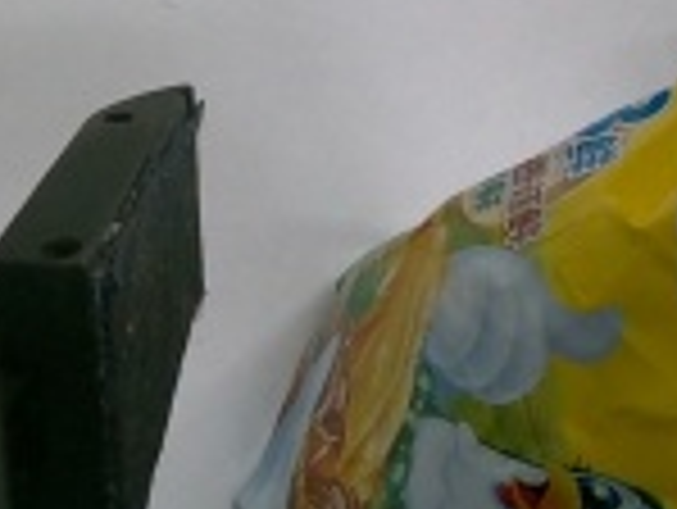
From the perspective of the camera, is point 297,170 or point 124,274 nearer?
point 124,274

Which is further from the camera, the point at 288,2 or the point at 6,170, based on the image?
the point at 288,2

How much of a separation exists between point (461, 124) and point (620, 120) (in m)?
0.122

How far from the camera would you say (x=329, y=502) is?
0.183m

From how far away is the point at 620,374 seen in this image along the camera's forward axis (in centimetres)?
14.4

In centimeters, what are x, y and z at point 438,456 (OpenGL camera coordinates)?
(1.6, -3.2, -16.4)

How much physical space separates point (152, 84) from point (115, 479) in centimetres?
16.8

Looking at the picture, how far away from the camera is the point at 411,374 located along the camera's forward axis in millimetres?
175

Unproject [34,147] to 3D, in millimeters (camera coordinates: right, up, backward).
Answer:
(-65, 23, -211)

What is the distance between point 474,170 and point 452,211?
0.343 ft

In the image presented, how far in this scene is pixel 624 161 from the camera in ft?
0.516

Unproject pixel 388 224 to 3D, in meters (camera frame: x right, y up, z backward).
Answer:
(0.013, 0.008, -0.262)

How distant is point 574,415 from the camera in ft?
0.484

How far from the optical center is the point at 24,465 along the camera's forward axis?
0.078 metres

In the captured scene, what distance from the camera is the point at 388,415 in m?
0.176

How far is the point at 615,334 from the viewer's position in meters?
0.145

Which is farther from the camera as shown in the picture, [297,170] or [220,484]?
[297,170]

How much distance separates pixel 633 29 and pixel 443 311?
23.4cm

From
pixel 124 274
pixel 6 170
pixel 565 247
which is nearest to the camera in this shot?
pixel 124 274

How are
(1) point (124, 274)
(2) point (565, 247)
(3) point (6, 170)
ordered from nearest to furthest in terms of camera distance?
(1) point (124, 274), (2) point (565, 247), (3) point (6, 170)

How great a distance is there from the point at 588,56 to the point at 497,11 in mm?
42

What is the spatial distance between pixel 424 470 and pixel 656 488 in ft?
0.131

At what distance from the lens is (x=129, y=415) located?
0.270 feet
